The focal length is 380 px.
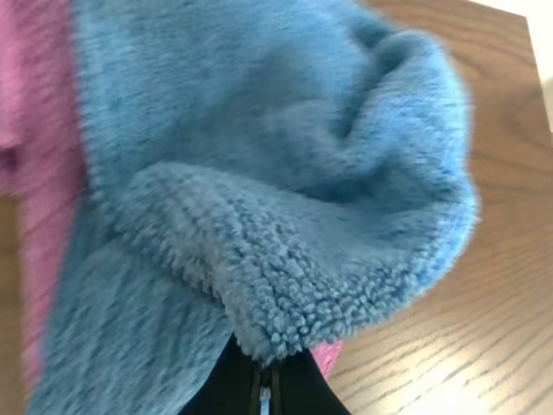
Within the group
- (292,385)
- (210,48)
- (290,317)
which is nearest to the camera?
(292,385)

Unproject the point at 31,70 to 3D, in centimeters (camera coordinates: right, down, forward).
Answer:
(-7.8, -4.3, 11.5)

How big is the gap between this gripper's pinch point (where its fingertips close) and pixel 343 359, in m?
0.107

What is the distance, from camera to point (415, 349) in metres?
0.212

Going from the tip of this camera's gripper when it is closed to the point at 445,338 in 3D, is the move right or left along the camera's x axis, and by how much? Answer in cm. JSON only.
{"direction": "right", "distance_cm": 10.5}

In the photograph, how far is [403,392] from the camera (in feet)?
0.670

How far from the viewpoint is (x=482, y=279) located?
25.3 centimetres

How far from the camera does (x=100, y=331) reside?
120mm

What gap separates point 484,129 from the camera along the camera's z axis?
27.7cm

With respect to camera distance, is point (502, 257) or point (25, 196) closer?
point (25, 196)

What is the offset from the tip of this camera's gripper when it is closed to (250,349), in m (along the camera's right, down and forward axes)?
(-0.002, -0.007, -0.023)

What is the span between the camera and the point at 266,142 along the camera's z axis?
0.146 meters

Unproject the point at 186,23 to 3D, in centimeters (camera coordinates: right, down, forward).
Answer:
(-3.5, -7.2, 14.4)

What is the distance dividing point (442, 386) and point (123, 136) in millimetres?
219

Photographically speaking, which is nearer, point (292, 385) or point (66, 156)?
point (292, 385)

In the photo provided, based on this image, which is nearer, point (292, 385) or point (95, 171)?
point (292, 385)

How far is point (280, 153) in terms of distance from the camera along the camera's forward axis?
14.4cm

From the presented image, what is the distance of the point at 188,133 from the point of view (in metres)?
0.144

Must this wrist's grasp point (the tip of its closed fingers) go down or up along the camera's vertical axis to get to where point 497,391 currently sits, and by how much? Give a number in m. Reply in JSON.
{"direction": "down", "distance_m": 0.085}

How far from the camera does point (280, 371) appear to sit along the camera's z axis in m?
0.065

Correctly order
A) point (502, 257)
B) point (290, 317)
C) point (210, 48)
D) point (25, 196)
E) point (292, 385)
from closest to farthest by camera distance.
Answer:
point (292, 385) → point (290, 317) → point (25, 196) → point (210, 48) → point (502, 257)

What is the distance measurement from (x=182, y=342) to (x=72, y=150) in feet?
0.245

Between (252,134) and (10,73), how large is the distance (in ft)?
0.269

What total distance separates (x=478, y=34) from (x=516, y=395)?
26.4 centimetres

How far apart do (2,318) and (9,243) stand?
0.024 meters

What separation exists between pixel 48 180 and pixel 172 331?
65 mm

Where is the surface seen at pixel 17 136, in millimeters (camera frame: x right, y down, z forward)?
(-79, -22, 111)
